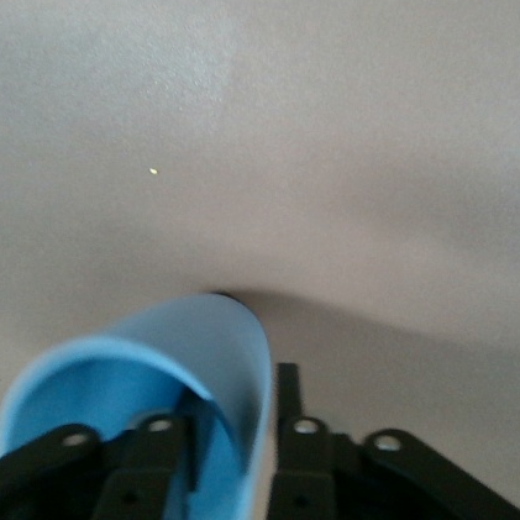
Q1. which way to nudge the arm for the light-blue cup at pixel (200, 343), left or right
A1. left

